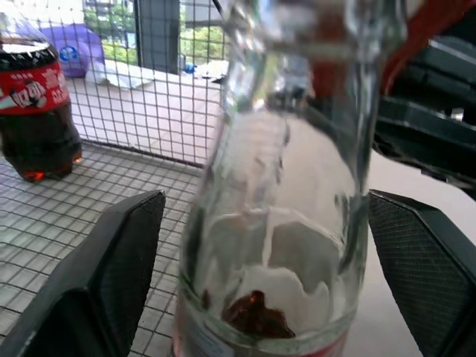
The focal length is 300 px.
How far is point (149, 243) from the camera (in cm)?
8.1
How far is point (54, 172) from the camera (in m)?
0.267
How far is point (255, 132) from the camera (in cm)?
7.5
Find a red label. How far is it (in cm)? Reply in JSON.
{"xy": [33, 91], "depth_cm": 22.0}
